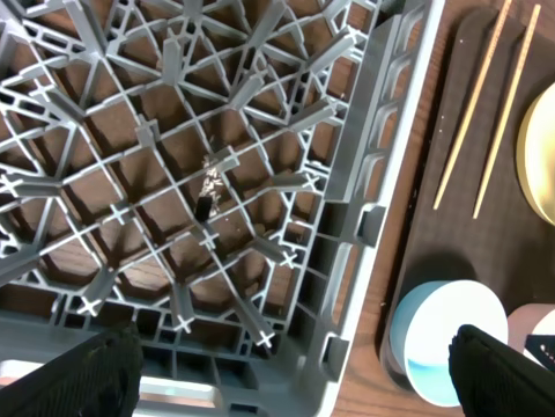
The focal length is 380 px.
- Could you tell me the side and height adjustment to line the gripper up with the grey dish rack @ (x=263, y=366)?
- 2.9 cm to the left and 18.4 cm down, roughly.
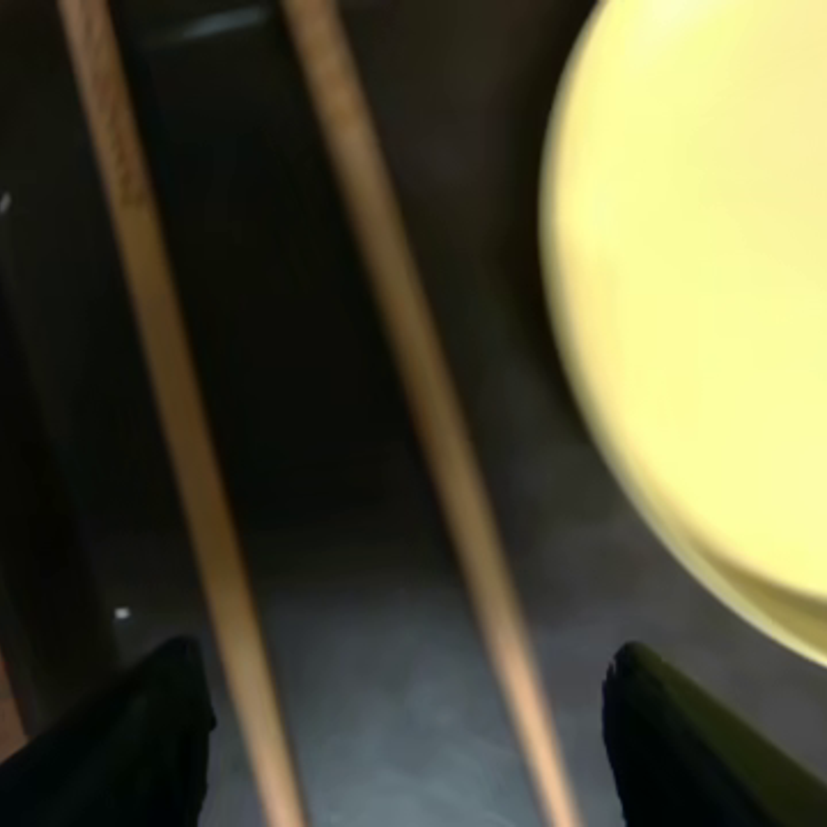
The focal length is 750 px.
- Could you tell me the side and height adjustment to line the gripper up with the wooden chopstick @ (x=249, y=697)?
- 3.0 cm to the left and 4.0 cm down, roughly.
